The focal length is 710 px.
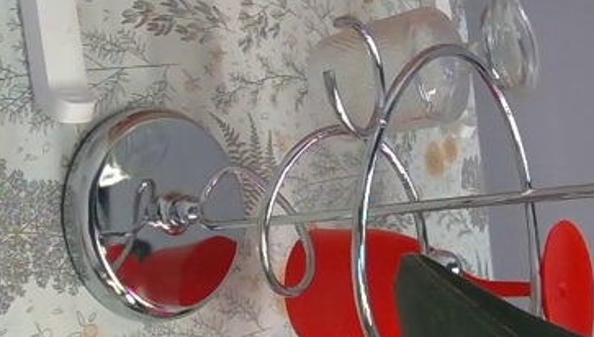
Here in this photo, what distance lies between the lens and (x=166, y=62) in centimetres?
51.0

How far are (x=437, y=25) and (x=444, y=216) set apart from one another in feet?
1.379

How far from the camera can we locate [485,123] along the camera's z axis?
90.8 centimetres

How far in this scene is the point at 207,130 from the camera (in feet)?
1.658

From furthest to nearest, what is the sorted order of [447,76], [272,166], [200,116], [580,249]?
1. [272,166]
2. [200,116]
3. [580,249]
4. [447,76]

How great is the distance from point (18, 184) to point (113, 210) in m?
0.062

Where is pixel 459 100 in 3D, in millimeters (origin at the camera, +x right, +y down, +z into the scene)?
(89, -38, 407)

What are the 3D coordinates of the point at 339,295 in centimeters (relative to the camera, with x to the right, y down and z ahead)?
(2.6, 8.0, 45.2)

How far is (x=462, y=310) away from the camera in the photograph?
0.379 feet

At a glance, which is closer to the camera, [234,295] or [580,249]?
[580,249]

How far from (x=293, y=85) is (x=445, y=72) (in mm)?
250

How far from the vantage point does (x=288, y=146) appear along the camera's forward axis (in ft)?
1.990

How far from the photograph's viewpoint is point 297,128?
0.619 m

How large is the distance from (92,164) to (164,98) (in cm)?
9.1

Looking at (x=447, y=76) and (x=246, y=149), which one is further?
(x=246, y=149)

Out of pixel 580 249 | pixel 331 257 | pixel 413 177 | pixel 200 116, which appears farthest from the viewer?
pixel 413 177

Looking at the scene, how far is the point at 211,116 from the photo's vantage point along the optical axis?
0.540m

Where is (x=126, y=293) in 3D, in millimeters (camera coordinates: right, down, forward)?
(-109, 80, 441)

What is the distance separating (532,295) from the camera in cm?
37.6

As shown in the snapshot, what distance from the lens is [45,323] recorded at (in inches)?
16.17

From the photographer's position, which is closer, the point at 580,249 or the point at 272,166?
the point at 580,249

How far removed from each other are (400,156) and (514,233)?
261 millimetres

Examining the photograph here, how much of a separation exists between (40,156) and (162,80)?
0.118 m
